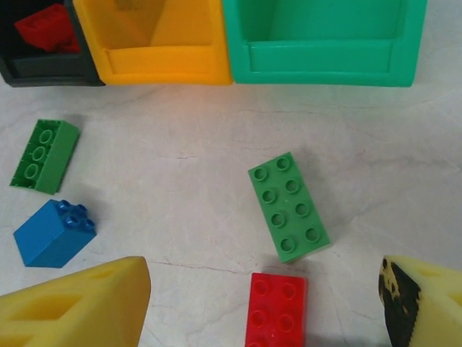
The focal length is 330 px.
Q: Is the blue lego located at (x=59, y=230) further left than the gripper is?
A: Yes.
Q: Sideways adjustment for the green lego located at (x=294, y=223), in millimeters? Digits only. Use signs: + is left.
A: -20
Q: How far does the green lego located at (x=294, y=223) lie from the point of view of this shot, in millimeters? Digits only.
A: 197
Q: If the gripper moves 250 mm in the direction it points, is it still short of the blue lego located at (x=59, y=230), or not?
A: No.
